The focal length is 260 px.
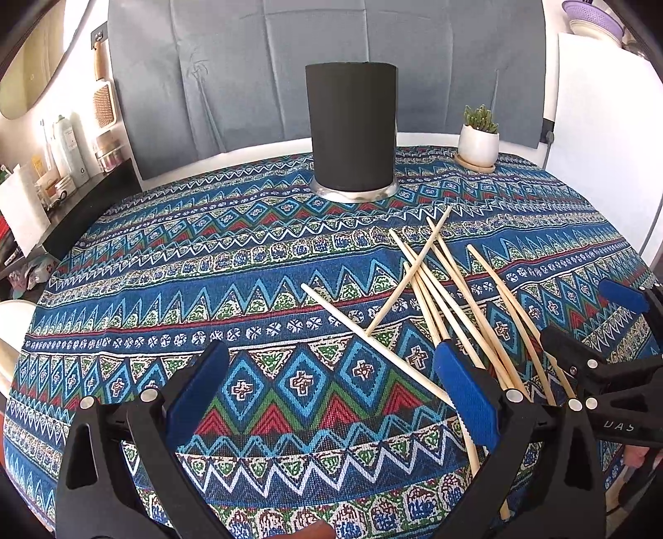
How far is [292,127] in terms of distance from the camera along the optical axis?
1.638 ft

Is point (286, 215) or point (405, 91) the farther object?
point (405, 91)

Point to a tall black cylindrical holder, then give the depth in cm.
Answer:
(352, 129), 24.1 cm

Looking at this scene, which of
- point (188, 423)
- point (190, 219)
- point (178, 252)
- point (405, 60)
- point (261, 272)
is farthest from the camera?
point (405, 60)

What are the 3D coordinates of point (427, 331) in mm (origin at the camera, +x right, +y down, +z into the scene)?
(67, 42, 163)

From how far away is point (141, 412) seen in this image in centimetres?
5.1

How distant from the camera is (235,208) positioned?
30.6 cm

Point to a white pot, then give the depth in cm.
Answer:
(479, 141), 34.5 cm

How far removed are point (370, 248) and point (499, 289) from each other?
12.1cm

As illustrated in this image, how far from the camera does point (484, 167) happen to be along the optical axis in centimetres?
37.2

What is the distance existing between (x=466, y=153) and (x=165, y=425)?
50.6cm

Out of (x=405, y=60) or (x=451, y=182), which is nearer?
(x=451, y=182)

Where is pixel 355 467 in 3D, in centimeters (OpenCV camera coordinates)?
(1.3, 10.0, 10.1)

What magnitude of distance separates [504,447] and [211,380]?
103 mm

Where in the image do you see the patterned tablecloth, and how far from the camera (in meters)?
(207, 265), 0.221 meters

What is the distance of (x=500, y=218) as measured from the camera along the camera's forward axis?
254 mm

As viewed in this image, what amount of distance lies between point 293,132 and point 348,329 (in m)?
0.49

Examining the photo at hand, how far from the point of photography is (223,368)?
9.9 centimetres

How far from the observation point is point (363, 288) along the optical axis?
0.19 meters

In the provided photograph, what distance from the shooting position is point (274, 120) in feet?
1.57

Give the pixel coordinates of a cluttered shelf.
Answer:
(50, 166)
